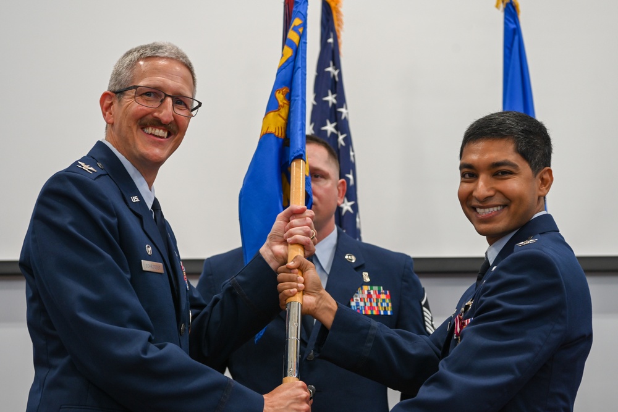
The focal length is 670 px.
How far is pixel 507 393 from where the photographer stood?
6.65 feet

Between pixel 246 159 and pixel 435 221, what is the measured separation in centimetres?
133

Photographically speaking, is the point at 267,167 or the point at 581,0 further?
the point at 581,0

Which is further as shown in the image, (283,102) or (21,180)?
(21,180)

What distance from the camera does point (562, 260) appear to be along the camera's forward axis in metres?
2.12

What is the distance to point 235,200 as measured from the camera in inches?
175

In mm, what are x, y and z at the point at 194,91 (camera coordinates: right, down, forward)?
(-444, -447, 2594)

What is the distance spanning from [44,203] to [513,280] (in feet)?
4.81

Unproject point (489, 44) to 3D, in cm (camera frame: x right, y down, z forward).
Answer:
(124, -111, 458)

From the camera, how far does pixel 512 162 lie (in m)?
2.35

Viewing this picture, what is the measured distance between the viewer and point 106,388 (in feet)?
6.37

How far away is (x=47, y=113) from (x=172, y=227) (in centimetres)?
113

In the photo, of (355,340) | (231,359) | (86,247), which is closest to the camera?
(86,247)

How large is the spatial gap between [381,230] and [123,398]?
8.97 ft

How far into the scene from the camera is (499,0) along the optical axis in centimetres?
426

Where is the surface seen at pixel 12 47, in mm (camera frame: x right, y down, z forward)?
(-1999, -1069, 4488)

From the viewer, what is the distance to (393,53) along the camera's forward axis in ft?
15.0

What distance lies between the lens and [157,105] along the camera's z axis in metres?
2.38

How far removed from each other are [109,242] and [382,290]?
1460 mm

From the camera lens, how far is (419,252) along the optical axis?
440 cm

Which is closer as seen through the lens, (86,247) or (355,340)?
(86,247)

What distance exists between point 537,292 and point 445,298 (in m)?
2.24

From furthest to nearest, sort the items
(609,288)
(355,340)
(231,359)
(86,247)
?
1. (609,288)
2. (231,359)
3. (355,340)
4. (86,247)
